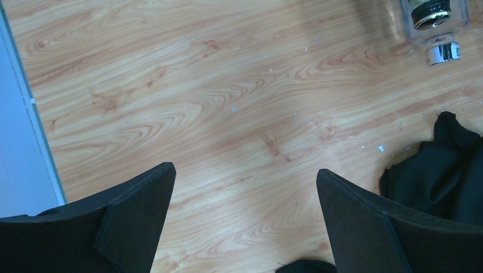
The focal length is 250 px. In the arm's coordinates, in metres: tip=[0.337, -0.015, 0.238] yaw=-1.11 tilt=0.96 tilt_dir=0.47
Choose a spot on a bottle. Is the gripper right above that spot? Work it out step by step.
Bottle: at (435, 18)
Spot straight below the gripper: (248, 163)
Gap right in the picture ≈ 0.171 m
Gap up in the picture ≈ 0.137 m
Picture right, in the arm's axes = (cos(yaw), sin(yaw)) = (cos(-1.11), sin(-1.11)) = (0.445, -0.896)
Picture up, in the arm's axes = (-sin(yaw), cos(yaw)) = (0.896, 0.445)
Move = gap right × picture right + gap up × picture up = 0.171 × (0.445, -0.896) + 0.137 × (0.896, 0.445) = (0.199, -0.092) m
New position = tip + move = (0.337, -0.015) + (0.199, -0.092) = (0.536, -0.107) m
Length of the move = √(0.199² + (-0.092)²) = 0.219 m
Lined up (within 0.02 m)? 0.219 ≥ 0.02, so no
